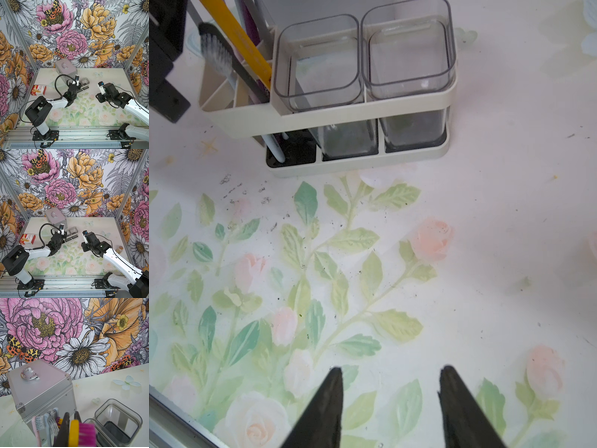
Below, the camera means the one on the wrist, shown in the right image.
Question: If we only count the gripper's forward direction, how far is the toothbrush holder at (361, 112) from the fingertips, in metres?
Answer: 0.181 m

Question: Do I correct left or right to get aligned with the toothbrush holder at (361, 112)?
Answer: left

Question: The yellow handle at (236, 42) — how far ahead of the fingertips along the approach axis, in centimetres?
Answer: 17.3 cm

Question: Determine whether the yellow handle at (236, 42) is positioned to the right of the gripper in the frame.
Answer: no

